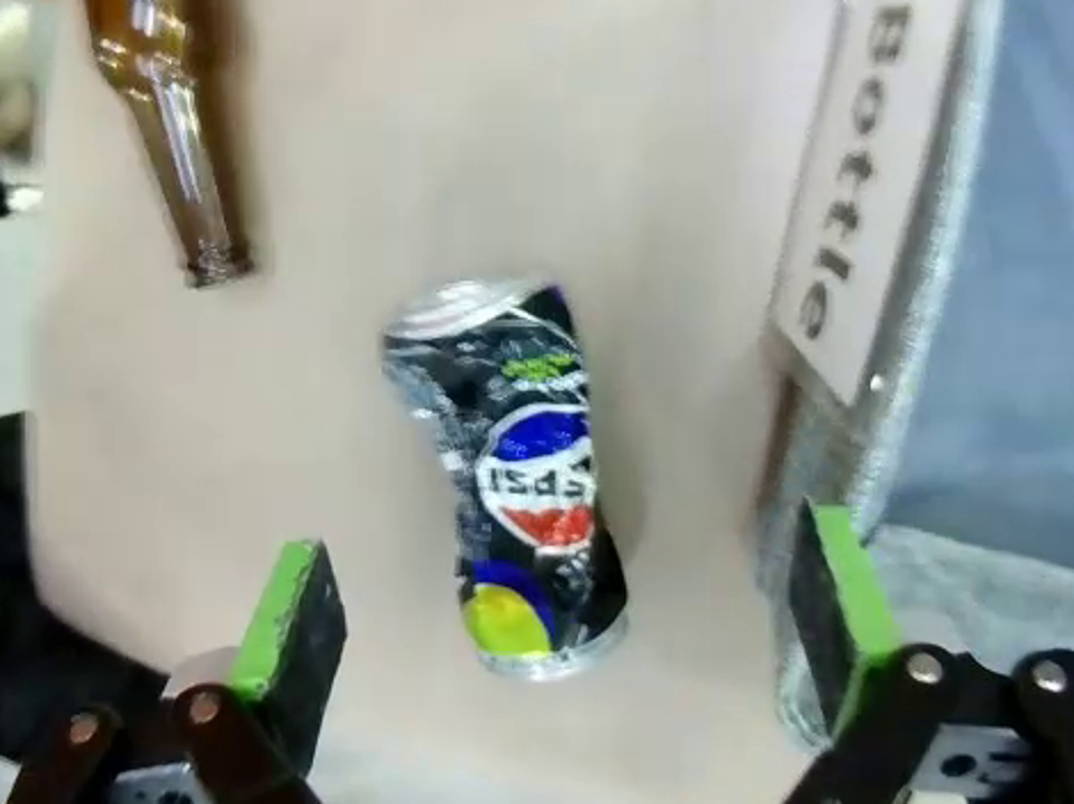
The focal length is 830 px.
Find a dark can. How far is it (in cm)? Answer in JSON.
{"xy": [515, 464], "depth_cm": 24.9}
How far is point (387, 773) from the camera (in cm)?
34.9
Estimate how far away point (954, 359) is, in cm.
22.9
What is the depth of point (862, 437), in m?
0.175
